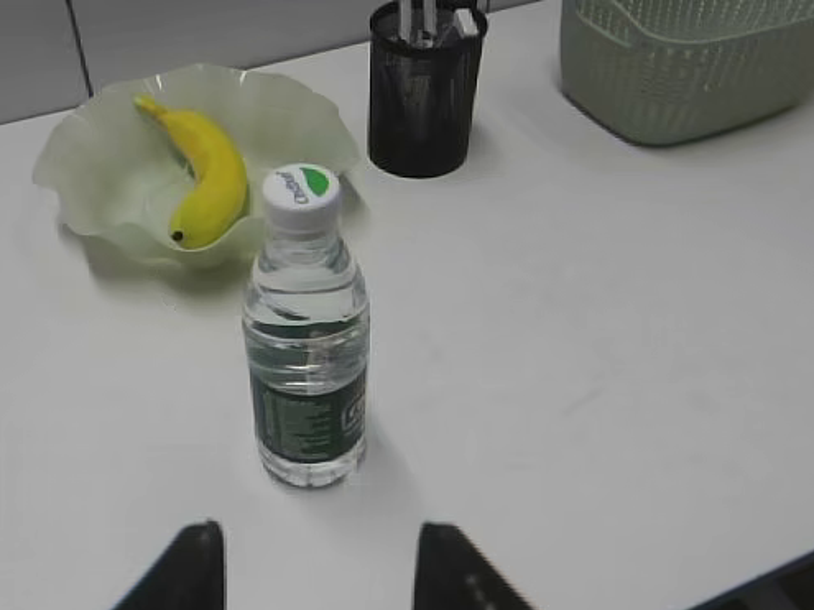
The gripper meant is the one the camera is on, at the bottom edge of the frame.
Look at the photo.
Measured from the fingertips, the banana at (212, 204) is 0.424 m away.
